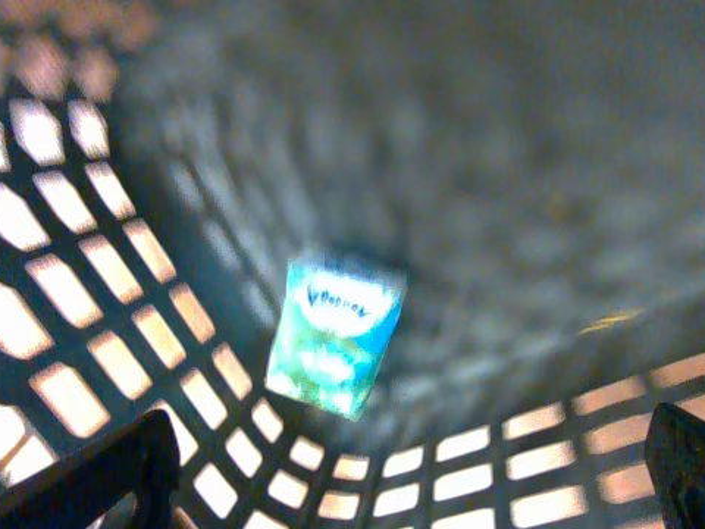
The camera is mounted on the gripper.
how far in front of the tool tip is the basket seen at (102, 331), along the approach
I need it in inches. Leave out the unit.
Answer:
3.5
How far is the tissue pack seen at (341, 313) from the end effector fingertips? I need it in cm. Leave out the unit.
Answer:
12.9
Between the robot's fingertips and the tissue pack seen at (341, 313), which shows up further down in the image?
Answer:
the robot's fingertips
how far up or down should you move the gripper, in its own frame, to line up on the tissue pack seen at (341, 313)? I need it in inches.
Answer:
1.7 down
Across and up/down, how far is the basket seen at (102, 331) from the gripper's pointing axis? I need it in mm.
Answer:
127 left / 36 down
